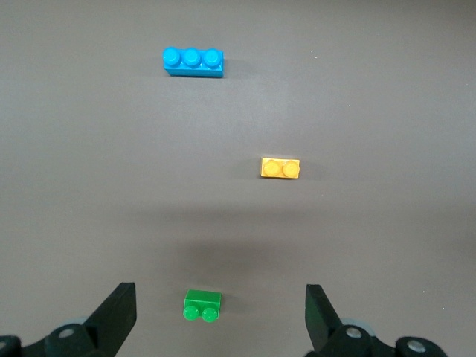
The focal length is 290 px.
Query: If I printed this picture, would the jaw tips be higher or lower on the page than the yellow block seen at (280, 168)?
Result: lower
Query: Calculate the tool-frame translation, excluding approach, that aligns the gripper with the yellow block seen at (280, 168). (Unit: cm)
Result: 7.6 right, 5.7 up
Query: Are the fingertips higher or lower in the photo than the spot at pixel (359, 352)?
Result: higher
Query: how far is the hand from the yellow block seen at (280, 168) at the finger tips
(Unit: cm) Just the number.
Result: 32.9
